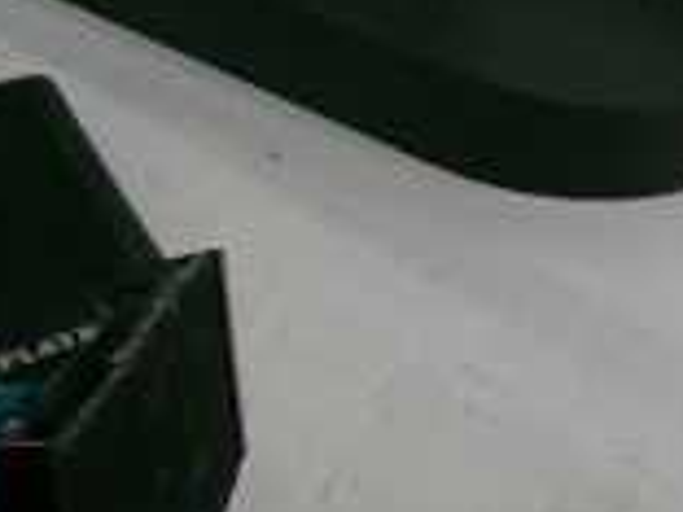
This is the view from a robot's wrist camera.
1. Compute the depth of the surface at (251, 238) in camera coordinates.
235 mm
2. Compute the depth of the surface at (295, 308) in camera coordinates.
219 mm
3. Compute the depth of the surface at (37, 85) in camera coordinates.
251 mm
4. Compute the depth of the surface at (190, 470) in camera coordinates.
99 mm
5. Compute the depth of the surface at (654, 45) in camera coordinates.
300 mm
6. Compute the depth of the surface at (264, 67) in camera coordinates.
269 mm
